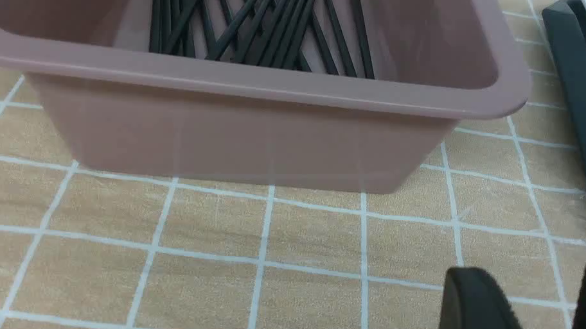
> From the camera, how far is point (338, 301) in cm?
25.2 cm.
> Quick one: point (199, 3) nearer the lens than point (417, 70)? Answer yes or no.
No.
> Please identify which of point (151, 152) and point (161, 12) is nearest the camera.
Point (151, 152).
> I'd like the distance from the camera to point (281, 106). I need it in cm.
22.4 cm.
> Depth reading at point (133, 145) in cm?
25.6 cm.
